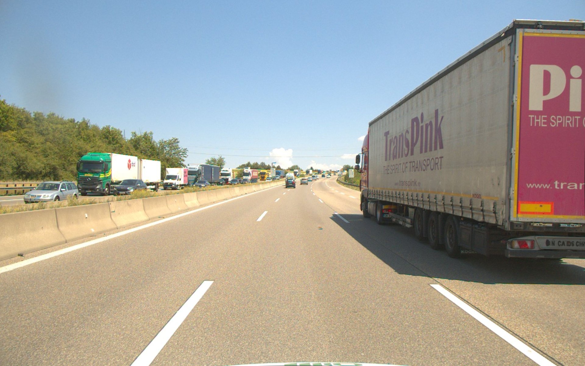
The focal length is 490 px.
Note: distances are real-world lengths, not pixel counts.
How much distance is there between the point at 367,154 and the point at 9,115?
65933 mm

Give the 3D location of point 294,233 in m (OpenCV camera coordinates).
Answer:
(-0.08, 1.54, 15.00)

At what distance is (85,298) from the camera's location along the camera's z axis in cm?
649

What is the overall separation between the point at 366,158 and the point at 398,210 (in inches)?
229

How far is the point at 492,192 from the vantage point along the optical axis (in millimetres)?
8542

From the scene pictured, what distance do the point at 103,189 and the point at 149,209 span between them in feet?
98.8

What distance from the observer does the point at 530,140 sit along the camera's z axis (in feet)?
23.9

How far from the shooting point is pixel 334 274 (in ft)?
27.3

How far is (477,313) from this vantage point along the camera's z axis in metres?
5.97

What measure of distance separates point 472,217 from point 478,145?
4.48 ft

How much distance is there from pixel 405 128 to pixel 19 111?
7910 centimetres

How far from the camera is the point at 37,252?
404 inches

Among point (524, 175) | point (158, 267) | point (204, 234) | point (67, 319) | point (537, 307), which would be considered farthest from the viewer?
point (204, 234)

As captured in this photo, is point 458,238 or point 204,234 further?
point 204,234

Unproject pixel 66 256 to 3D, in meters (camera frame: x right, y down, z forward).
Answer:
(-4.64, 1.46, 9.88)

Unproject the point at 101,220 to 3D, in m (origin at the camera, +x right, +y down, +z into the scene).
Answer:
(-5.75, 1.12, 14.44)

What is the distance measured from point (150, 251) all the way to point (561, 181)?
8.00 meters

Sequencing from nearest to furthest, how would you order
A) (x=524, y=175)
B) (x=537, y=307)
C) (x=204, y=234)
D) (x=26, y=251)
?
(x=537, y=307)
(x=524, y=175)
(x=26, y=251)
(x=204, y=234)

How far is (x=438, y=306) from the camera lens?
629 cm

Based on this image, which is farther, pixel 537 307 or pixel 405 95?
pixel 405 95

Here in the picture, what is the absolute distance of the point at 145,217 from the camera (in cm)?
1835

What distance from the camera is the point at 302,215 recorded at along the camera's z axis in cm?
2290

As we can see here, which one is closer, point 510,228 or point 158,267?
point 510,228
